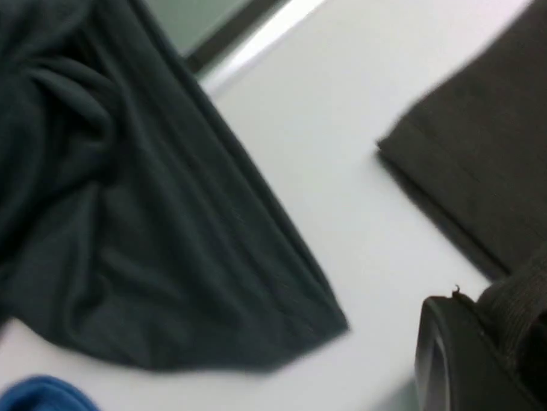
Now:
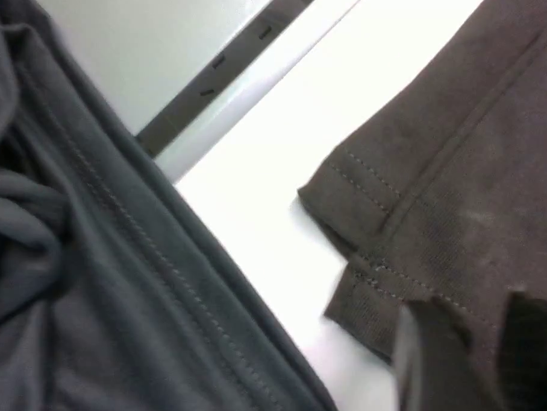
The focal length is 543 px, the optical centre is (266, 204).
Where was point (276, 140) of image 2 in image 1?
[300, 61]
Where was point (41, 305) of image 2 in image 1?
[95, 186]
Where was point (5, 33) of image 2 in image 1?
out of view
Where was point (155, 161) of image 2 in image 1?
[195, 75]
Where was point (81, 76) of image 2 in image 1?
[142, 5]
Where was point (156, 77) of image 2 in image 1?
[204, 10]
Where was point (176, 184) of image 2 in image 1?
[212, 97]
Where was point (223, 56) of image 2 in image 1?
out of view
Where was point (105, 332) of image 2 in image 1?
[143, 212]
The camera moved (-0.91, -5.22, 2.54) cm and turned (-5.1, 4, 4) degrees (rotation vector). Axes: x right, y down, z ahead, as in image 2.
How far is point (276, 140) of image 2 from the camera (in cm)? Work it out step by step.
In image 1: (300, 61)
Lens distortion: small
Without the rotation = (300, 61) rotated by (5.1, -4, -4) degrees = (250, 7)
Disparity in y = 7 - 140 = -133 px
Pixels from centre = 7 - 204 = -197 px
Depth = (focal length * move down - pixels from centre * move ahead) / disparity = (543 * (-5.22) - (-197) * 2.54) / (-133) = (-2834.46 - (-500.38)) / (-133) = -2334.08 / (-133) = 17.5 cm
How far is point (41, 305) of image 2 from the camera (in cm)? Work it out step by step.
In image 1: (95, 186)
Lens distortion: small
Without the rotation = (95, 186) rotated by (5.1, -4, -4) degrees = (49, 150)
Disparity in y = 150 - 305 = -155 px
Pixels from centre = 150 - 204 = -54 px
Depth = (focal length * move down - pixels from centre * move ahead) / disparity = (543 * (-5.22) - (-54) * 2.54) / (-155) = (-2834.46 - (-137.16)) / (-155) = -2697.3 / (-155) = 17.4 cm
